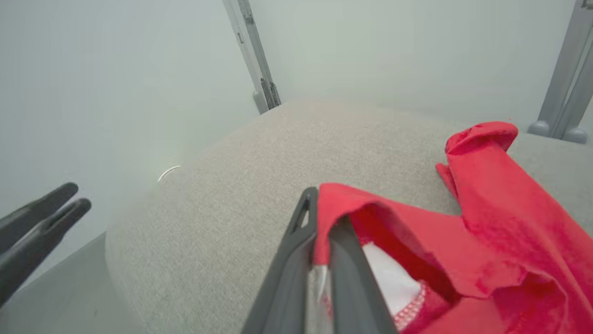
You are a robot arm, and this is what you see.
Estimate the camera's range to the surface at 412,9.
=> 60.2 cm.
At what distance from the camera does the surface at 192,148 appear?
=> 101.2 cm.
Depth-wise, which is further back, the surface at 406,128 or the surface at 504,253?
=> The surface at 406,128.
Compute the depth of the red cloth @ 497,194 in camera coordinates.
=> 20.2 cm.
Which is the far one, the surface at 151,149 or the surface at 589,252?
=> The surface at 151,149.
